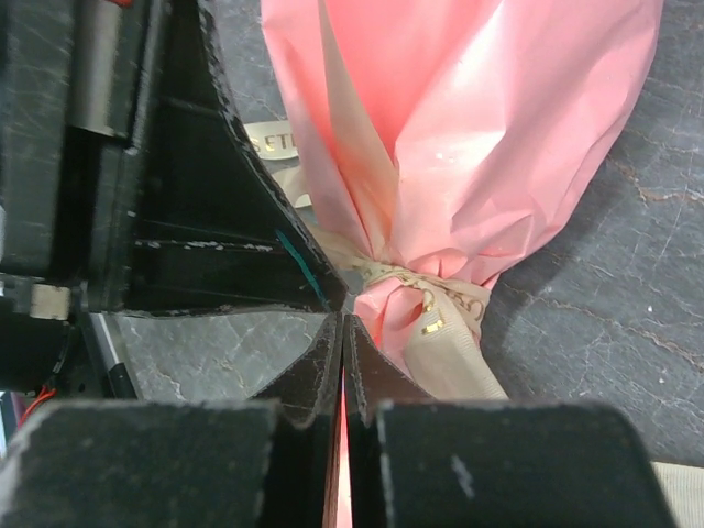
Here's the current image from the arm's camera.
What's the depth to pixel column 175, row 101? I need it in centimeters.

11 cm.

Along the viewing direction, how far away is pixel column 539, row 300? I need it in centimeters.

20 cm.

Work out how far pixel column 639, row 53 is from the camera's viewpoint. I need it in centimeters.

17 cm.

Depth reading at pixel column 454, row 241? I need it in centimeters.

15 cm.

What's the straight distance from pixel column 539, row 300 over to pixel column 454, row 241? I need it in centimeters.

7 cm.

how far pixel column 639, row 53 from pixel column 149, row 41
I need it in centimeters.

18 cm.

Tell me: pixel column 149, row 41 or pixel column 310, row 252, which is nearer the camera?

Pixel column 149, row 41.

